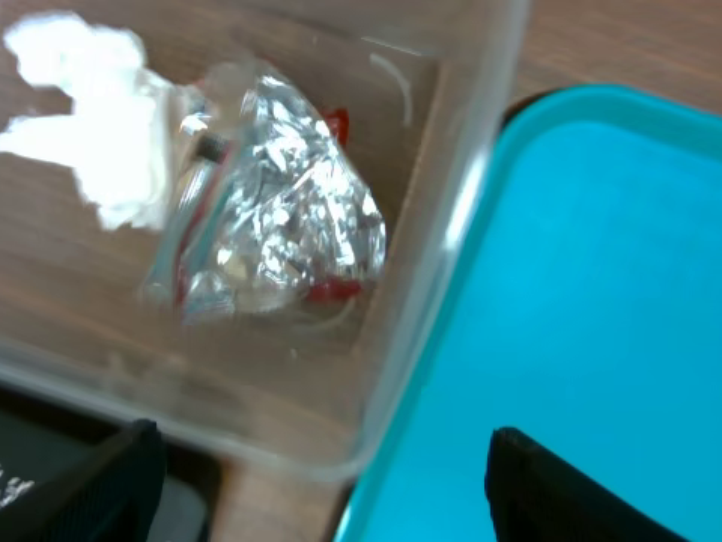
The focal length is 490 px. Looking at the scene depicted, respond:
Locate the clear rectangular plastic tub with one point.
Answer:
(435,286)

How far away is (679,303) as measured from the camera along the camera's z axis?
254 millimetres

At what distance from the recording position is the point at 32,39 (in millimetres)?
198

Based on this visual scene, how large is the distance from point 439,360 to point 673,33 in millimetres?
191

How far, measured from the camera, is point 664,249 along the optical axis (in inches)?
9.83

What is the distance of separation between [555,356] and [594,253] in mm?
56

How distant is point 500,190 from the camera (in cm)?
24.7

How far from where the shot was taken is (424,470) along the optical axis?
0.272 meters

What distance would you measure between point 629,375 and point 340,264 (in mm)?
162

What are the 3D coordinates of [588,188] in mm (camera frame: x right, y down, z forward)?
(111, -40, 246)

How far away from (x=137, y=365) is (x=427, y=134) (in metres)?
0.204

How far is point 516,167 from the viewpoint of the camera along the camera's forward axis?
245 mm

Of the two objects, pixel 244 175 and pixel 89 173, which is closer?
pixel 244 175

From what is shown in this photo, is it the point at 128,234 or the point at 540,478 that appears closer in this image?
the point at 540,478

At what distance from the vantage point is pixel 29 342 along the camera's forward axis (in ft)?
0.894

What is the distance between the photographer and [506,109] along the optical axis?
0.243 metres

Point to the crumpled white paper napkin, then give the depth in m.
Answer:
(91, 128), 0.211 m

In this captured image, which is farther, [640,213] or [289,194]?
[640,213]

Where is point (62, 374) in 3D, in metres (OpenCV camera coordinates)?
(-0.176, 0.061, 0.275)
